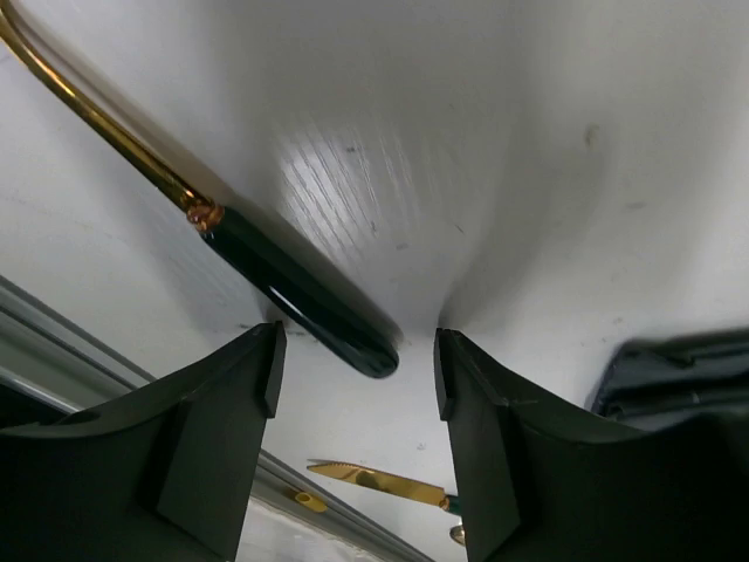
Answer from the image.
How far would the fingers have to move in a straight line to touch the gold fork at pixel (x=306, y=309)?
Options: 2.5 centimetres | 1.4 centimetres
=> 2.5 centimetres
